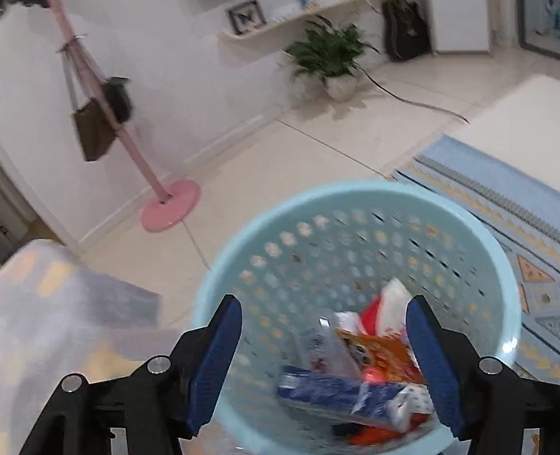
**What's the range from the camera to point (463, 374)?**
roughly 2.5 in

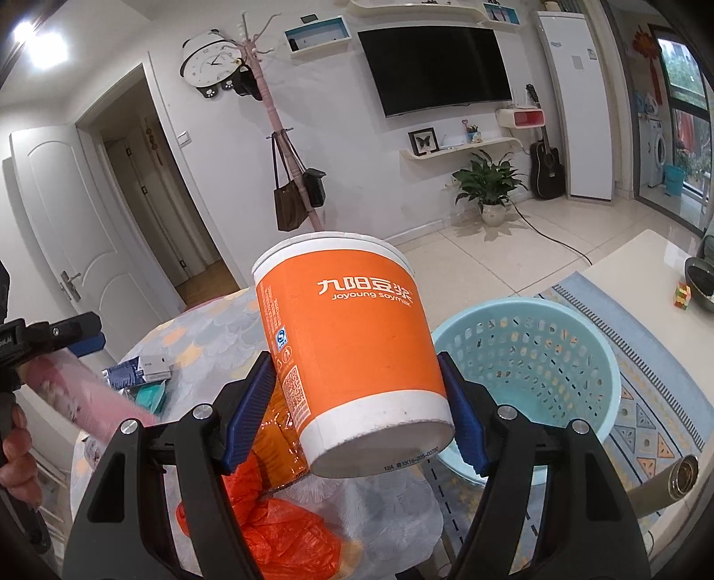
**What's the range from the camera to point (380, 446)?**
roughly 3.0 in

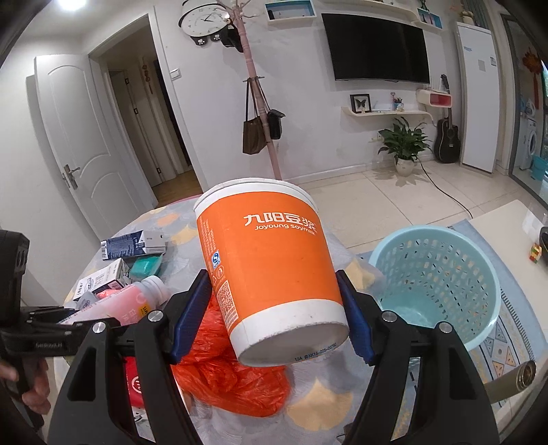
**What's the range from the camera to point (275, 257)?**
roughly 3.4 in

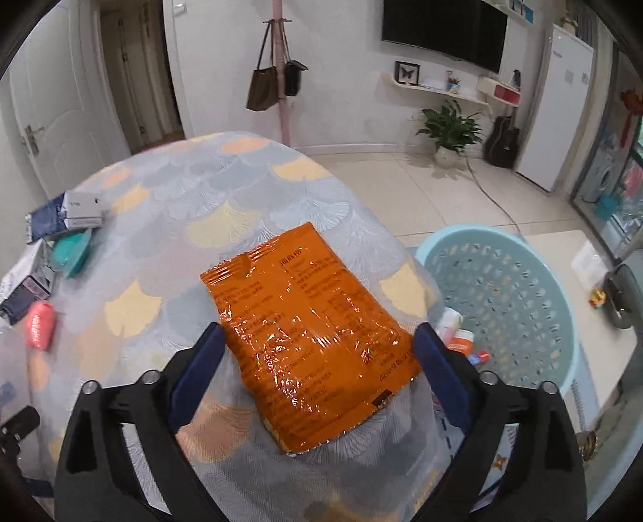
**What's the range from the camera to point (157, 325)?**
roughly 4.8 in

